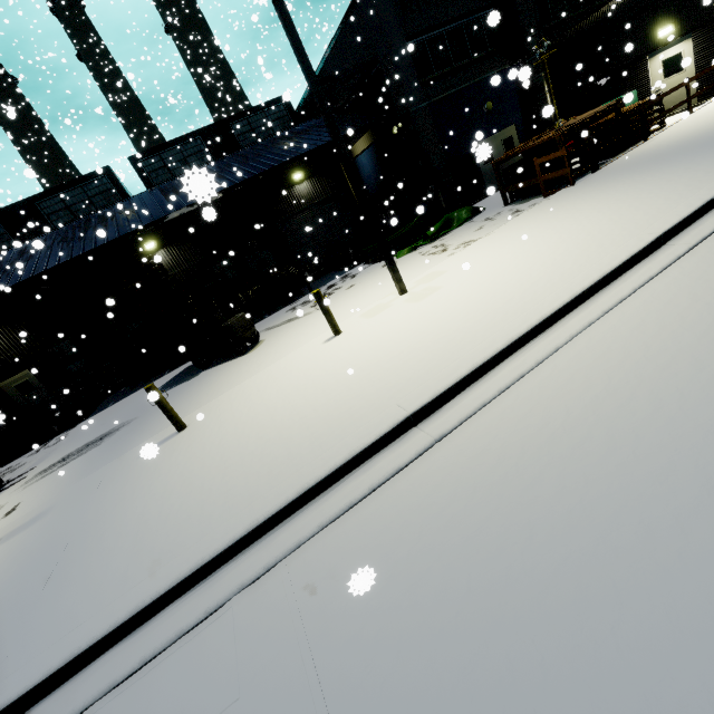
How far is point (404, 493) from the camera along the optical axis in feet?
12.0

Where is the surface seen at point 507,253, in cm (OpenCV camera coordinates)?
(345, -237, 820)

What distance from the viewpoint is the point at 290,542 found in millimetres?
3645

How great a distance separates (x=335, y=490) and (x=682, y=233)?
661cm

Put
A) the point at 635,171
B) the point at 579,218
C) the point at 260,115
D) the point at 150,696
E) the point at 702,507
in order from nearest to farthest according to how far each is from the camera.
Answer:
the point at 702,507 < the point at 150,696 < the point at 579,218 < the point at 635,171 < the point at 260,115

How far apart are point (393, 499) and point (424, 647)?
4.47ft

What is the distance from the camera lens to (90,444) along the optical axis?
35.6 feet

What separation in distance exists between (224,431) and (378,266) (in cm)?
1084

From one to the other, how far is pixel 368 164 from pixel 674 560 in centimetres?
2368

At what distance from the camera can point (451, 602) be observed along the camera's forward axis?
2543 millimetres

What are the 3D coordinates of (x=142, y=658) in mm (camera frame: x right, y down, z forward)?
(-1952, 2742, 3244)

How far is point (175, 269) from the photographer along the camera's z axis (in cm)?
2047

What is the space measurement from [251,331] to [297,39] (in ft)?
25.6

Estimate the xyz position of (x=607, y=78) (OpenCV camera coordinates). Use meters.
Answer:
(11.58, -12.86, 16.50)

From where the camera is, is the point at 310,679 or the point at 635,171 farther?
the point at 635,171

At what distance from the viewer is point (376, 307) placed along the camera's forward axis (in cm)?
923

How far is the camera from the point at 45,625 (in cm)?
397

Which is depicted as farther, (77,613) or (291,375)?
(291,375)

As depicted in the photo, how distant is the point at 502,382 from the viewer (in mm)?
4383

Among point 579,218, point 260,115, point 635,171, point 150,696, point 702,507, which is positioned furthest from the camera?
point 260,115

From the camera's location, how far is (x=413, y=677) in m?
2.26

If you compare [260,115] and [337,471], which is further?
[260,115]

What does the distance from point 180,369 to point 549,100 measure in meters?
22.0
